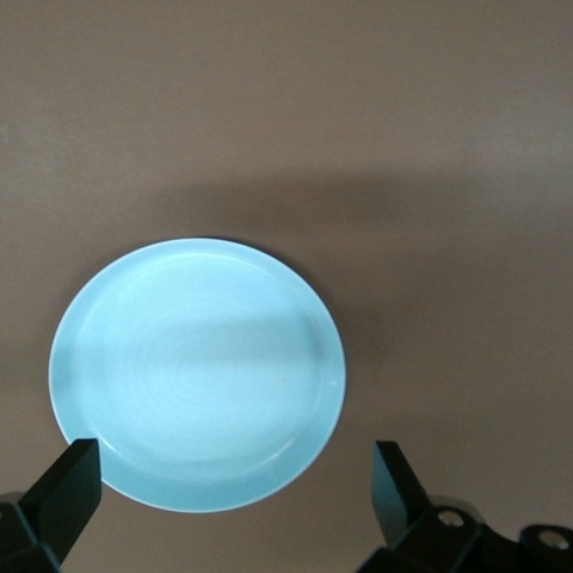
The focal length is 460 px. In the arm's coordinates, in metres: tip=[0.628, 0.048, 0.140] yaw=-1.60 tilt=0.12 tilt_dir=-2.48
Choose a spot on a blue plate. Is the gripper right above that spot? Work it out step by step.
Blue plate: pixel (196, 358)
Spot straight below the gripper: (232, 346)
Offset right in the image ≈ -0.024 m
Offset up in the image ≈ -0.008 m
Image right, in the arm's axes = (cos(yaw), sin(yaw)) = (cos(-1.60), sin(-1.60)) = (-0.029, -1.000)
Image up, in the arm's axes = (-sin(yaw), cos(yaw)) = (1.000, -0.029)
Move = offset right × image right + offset up × image up = -0.024 × (-0.029, -1.000) + (-0.008) × (1.000, -0.029) = (-0.007, 0.024) m
Target = tip + move = (0.628, 0.048) + (-0.007, 0.024) = (0.621, 0.072) m
Length of the move = √((-0.007)² + 0.024²) = 0.025 m
Lined up (within 0.02 m)? 0.025 ≥ 0.02, so no
